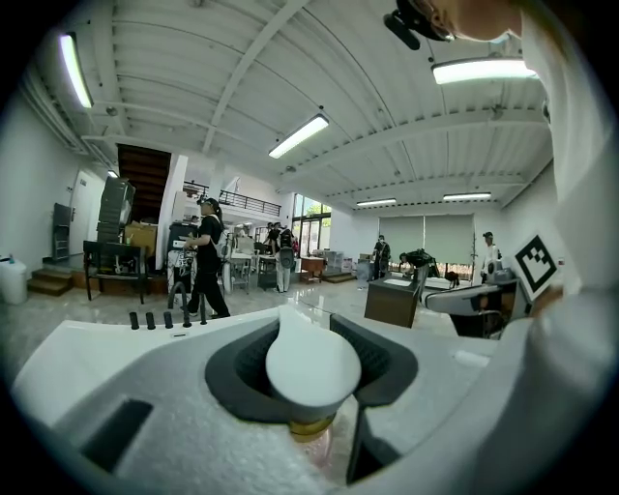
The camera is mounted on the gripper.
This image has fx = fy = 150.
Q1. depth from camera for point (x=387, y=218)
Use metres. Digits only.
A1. 5.02

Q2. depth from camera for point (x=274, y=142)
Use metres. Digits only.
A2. 2.34

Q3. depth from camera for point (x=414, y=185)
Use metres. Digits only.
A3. 3.07

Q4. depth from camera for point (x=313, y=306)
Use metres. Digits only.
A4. 2.57

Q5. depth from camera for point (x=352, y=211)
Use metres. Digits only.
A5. 5.69

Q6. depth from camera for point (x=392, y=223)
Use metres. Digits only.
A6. 4.90

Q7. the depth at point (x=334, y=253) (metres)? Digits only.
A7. 6.13

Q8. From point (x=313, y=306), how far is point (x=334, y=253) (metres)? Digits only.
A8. 3.76

